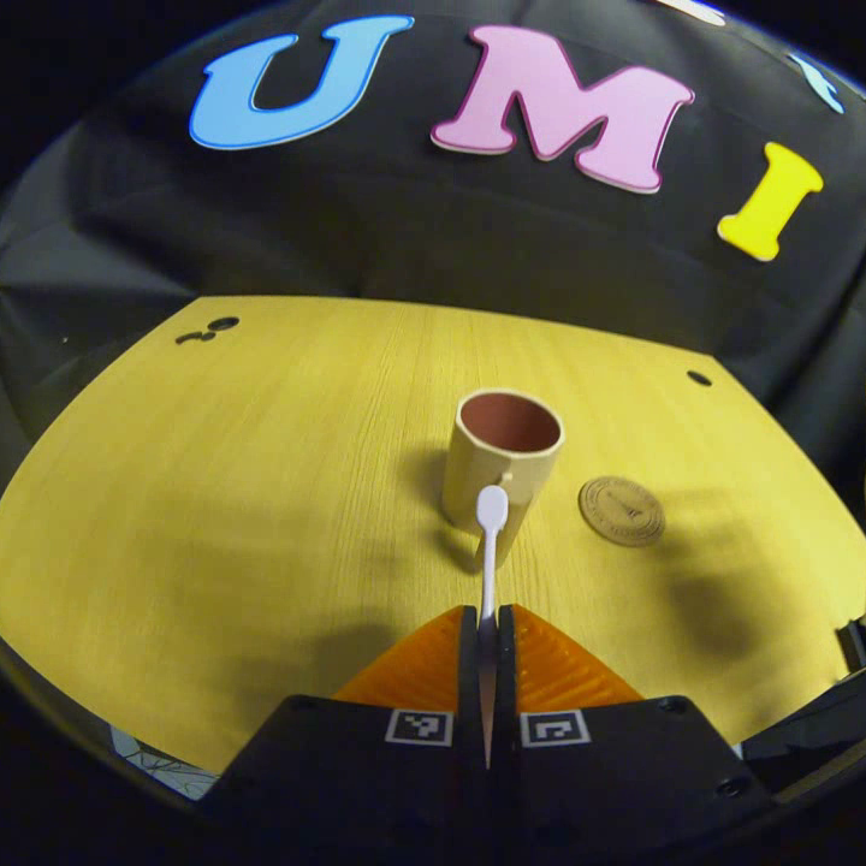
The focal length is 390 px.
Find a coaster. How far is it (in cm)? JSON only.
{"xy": [621, 511], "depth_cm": 34.1}
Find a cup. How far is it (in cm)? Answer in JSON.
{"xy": [502, 463], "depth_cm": 23.1}
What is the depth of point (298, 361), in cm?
43.7
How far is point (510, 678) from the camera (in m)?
0.089
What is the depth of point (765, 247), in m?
0.489
